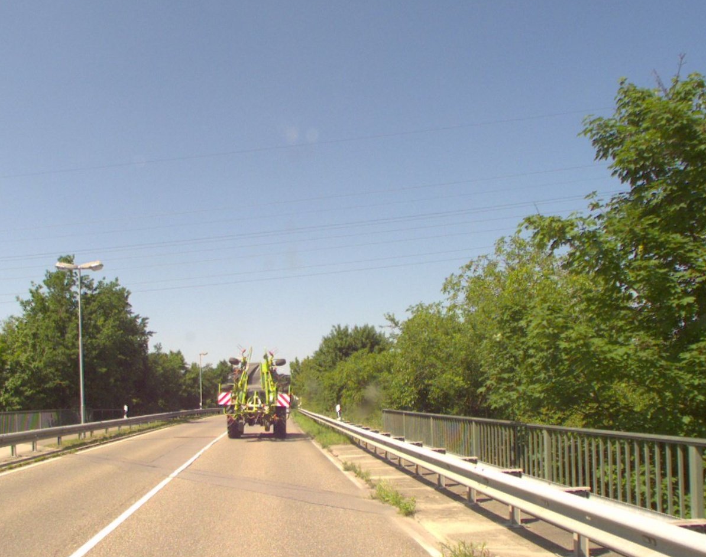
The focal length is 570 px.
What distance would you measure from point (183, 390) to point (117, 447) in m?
50.0

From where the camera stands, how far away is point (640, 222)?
780 cm

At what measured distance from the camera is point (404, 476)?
33.0 feet

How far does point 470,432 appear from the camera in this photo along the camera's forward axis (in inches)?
408

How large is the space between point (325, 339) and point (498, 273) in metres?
24.3

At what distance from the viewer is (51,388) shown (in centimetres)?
2796

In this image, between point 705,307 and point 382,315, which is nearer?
point 705,307

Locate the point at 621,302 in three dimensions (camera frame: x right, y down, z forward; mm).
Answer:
(3504, 395, 8525)

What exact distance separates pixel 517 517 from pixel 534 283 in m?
11.2

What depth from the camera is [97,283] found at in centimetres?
3537

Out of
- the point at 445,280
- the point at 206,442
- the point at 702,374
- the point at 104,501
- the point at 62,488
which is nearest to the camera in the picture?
the point at 702,374

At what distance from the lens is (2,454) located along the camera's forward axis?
13621 mm

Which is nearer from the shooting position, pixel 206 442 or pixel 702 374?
pixel 702 374

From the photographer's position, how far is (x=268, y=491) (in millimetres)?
8828

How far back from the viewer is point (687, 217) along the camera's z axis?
26.7 ft

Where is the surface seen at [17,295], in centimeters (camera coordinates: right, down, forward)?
(-2575, 94, 4096)

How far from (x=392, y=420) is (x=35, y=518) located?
37.9 ft

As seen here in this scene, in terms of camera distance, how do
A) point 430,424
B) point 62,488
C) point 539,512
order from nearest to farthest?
point 539,512
point 62,488
point 430,424

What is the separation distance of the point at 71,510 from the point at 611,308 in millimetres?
8696

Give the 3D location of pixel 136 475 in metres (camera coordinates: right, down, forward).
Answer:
(-4.26, 3.77, 10.31)

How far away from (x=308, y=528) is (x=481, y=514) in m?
2.12

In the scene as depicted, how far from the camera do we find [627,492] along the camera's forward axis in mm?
6030

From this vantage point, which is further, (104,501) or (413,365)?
(413,365)
